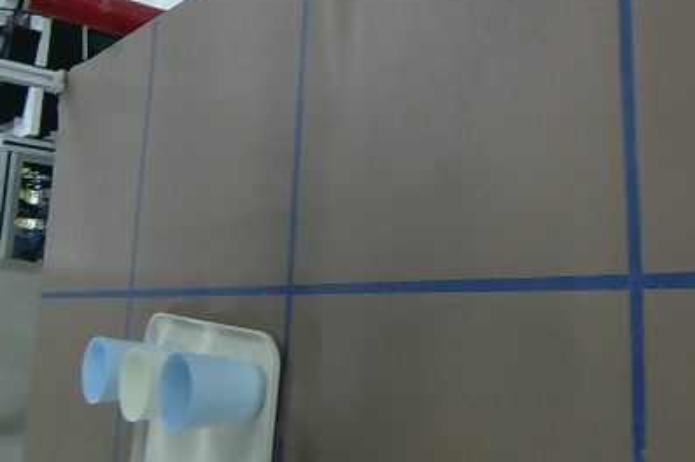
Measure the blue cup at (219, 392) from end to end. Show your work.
Physical size ≈ 10.4 cm
Opposite edges: (160, 392), (265, 392)
Apparent size = 265 - 160 = 105 px
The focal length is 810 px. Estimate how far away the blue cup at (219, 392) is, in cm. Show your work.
Depth = focal length × physical size / apparent size = 810 × 10.4 / 105 = 80.2 cm
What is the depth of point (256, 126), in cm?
90.4
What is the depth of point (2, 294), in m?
1.872
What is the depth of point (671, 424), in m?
0.472
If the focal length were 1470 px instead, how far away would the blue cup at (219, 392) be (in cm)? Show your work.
Depth = focal length × physical size / apparent size = 1470 × 10.4 / 105 = 145.6 cm
